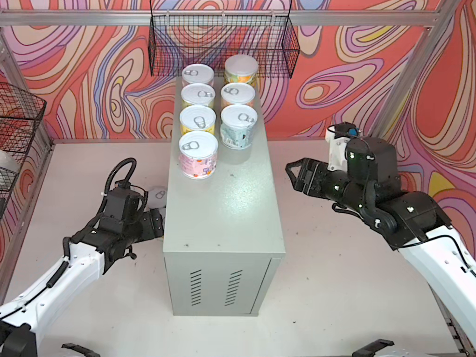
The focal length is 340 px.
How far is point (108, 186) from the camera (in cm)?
66.5
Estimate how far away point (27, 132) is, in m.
0.809
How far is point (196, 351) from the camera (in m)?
0.796
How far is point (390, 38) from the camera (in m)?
1.004
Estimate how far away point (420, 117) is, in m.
1.055
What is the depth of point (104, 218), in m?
0.661
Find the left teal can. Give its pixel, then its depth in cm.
(238, 122), 70.4 cm
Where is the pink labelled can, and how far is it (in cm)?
(195, 73), 80.7 cm
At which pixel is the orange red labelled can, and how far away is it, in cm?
(234, 93), 76.2 cm
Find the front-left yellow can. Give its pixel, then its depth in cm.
(192, 117), 70.6 cm
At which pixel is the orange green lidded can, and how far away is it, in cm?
(243, 68), 78.3 cm
